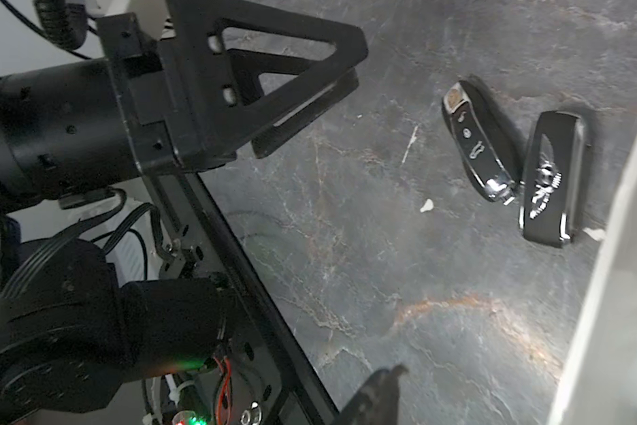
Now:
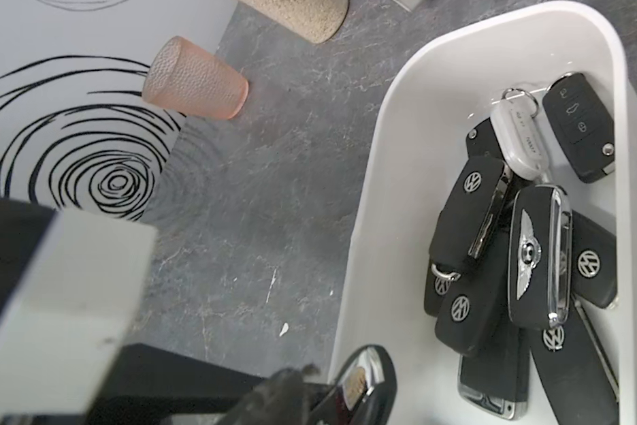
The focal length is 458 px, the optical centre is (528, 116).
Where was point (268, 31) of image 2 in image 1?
out of view
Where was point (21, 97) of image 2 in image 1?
out of view
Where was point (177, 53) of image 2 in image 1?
out of view
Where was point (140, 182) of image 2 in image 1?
out of view
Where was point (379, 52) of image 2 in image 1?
out of view
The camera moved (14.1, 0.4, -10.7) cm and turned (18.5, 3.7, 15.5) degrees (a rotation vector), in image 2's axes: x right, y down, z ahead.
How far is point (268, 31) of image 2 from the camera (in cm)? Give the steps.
In image 1: out of view, so can't triangulate
Estimated depth: about 57.1 cm
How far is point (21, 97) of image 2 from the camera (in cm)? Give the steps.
In image 1: out of view, so can't triangulate
Estimated depth: about 54.1 cm
